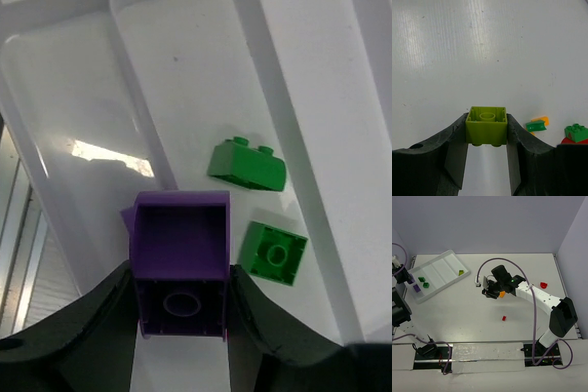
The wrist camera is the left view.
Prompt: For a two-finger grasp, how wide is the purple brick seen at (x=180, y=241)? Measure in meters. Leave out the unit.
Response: 0.032

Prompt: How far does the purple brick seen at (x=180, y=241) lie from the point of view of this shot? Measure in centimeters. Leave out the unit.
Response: 13.7

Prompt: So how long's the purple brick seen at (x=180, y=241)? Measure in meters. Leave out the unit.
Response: 0.052

